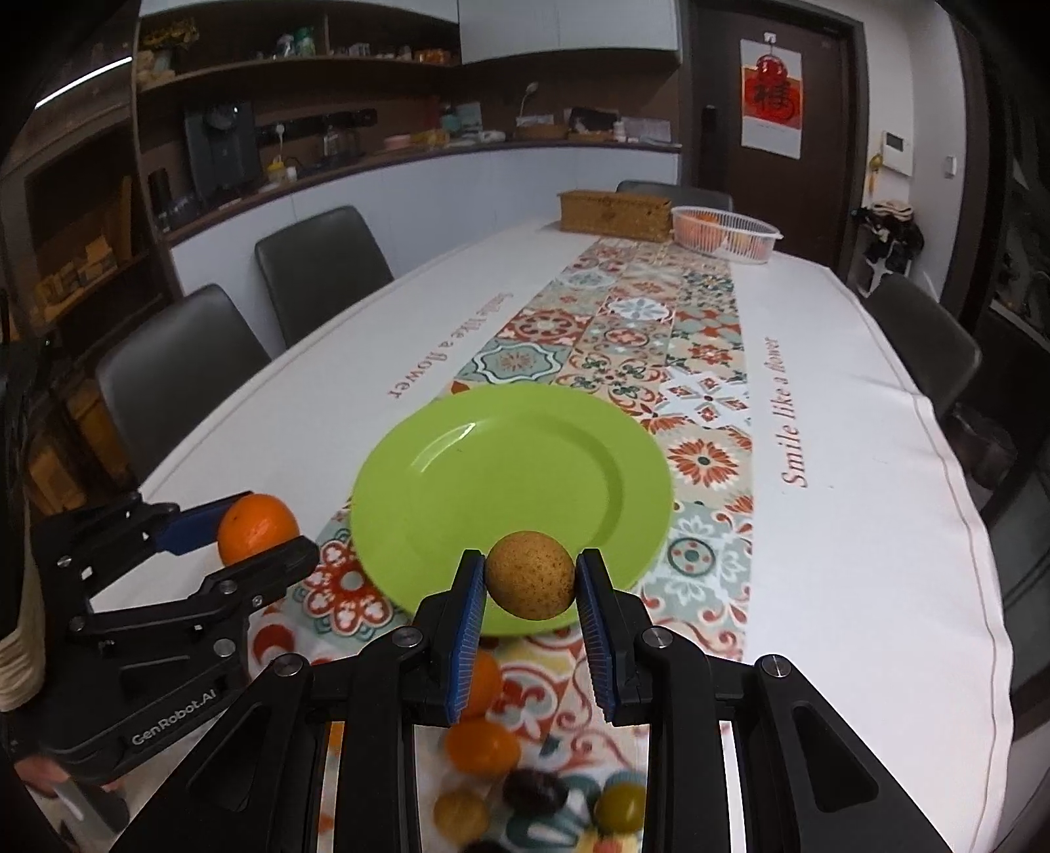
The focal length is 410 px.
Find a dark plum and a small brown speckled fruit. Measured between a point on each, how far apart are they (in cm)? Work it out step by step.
Dark plum: pixel (535, 791), depth ≈ 12.8 cm
Small brown speckled fruit: pixel (530, 583), depth ≈ 10.1 cm
Offset in the image plane ≈ 11.2 cm
Depth offset = 12.8 − 10.1 = 2.7 cm
Distance = √(offset in the image plane² + depth offset²) = √(11.2² + 2.7²) = 11.5 cm
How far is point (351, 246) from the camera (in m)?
0.95
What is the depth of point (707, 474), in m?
0.29
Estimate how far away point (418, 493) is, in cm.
28.1
